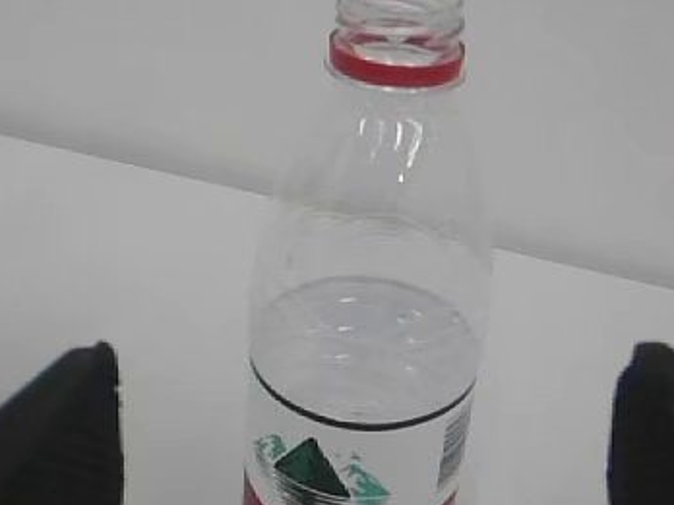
Distance from the spot at (x=99, y=500) to the bottle at (x=368, y=391)? Reply in plain English.
=> Somewhere around 12.5 cm.
Of the two, the spot at (x=378, y=401) and the spot at (x=657, y=101), which is closest to the camera? Reply in plain English.
=> The spot at (x=378, y=401) is the nearer one.
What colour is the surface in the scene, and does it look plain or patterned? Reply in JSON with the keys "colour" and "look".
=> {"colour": "white", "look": "plain"}
Distance of the spot at (x=370, y=39) from the lens? Reply in plain English.
=> About 20.5 cm from the camera.
distance camera the bottle at (x=368, y=391)
Reply in plain English.
=> 23.2 cm.
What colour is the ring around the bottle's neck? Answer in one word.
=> Red
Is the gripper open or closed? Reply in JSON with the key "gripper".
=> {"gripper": "open"}
